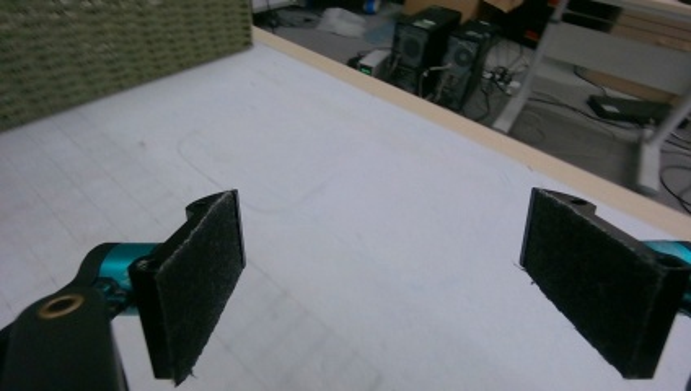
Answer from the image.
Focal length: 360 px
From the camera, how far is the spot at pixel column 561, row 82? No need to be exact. 208 cm
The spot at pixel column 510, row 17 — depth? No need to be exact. 240 cm
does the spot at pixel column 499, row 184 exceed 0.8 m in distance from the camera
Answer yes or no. No
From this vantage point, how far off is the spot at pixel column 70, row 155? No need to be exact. 32 cm
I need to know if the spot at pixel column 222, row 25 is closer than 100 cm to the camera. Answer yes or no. Yes
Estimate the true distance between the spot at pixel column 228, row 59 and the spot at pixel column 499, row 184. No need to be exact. 38 cm
